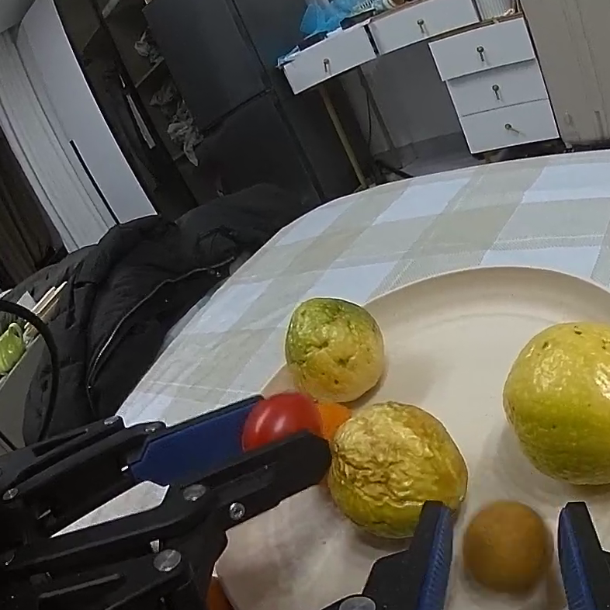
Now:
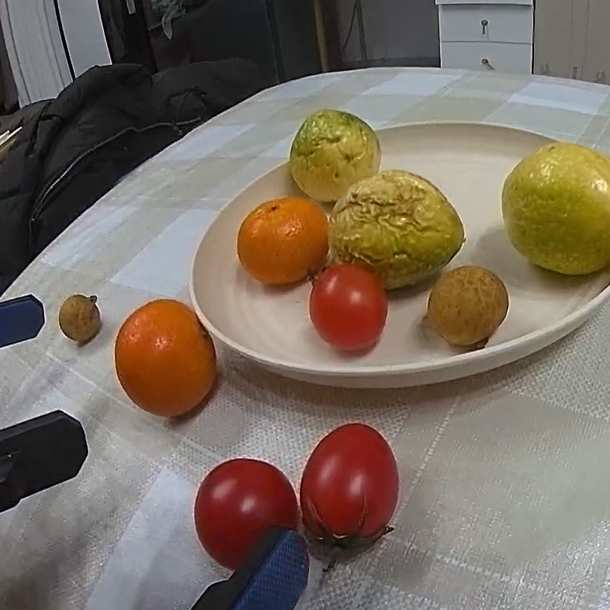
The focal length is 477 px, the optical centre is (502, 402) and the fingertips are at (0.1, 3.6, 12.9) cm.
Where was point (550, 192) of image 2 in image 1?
[550, 418]
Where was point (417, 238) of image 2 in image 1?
[394, 510]
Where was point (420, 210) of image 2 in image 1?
[396, 477]
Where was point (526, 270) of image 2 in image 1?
[556, 484]
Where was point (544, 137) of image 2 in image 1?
[556, 274]
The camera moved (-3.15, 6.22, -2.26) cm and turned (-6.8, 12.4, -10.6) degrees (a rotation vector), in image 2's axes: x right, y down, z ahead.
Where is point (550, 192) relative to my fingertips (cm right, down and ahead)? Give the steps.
Match in image 1: (550, 418)
Lens distortion: too large to triangulate
Estimated depth ≈ 16.2 cm
Right of the camera ≈ 1.7 cm
Down from the camera ≈ -7.7 cm
From the fingertips = (right, down, depth) - fingertips = (1.7, -7.7, 16.2) - (0.1, 3.6, 12.9) = (1.6, -11.3, 3.3) cm
Would closing now pinch that exact spot? no
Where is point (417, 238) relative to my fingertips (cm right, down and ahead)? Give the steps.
Match in image 1: (394, 510)
Lens distortion: small
Without the rotation = (394, 510) rotated by (6.8, -12.4, 10.6) degrees = (267, 425)
Shift in y = 425 - 238 = 187 px
Pixels from centre = 425 - 402 = 23 px
Depth = (focal length · move down - pixels from centre · move ahead) / shift = (477 · 6.22 - 23 · (-2.26)) / 187 = (2966.94 - (-51.98)) / 187 = 3018.92 / 187 = 16.1 cm
Right of the camera ≈ -3.1 cm
Down from the camera ≈ -5.8 cm
From the fingertips = (right, down, depth) - fingertips = (-3.1, -5.8, 16.1) - (0.1, 3.6, 12.9) = (-3.2, -9.4, 3.2) cm
Would closing now pinch that exact spot? no
